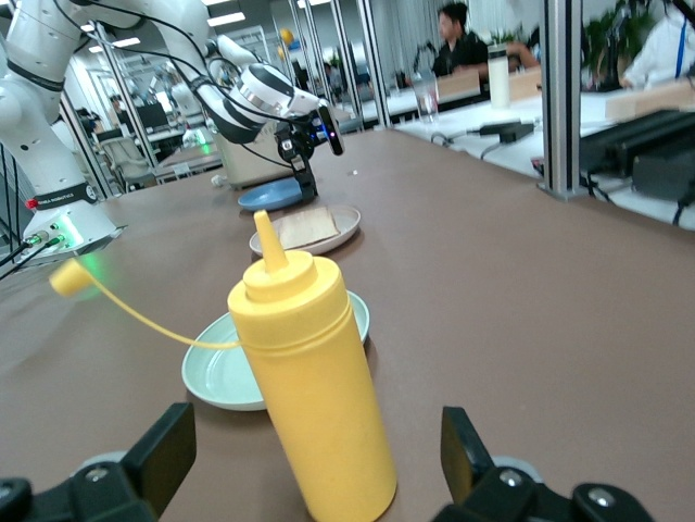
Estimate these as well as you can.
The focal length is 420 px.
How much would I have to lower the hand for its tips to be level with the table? 13.8 cm
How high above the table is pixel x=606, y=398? 0.0 cm
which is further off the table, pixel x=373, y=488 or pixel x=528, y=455 pixel x=373, y=488
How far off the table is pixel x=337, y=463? 6.6 cm
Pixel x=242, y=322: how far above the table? 16.4 cm
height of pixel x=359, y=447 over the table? 6.5 cm
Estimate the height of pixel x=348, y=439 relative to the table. 7.7 cm
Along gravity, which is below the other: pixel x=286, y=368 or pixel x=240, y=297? pixel x=286, y=368
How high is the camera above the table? 25.7 cm
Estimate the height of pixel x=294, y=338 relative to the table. 15.2 cm
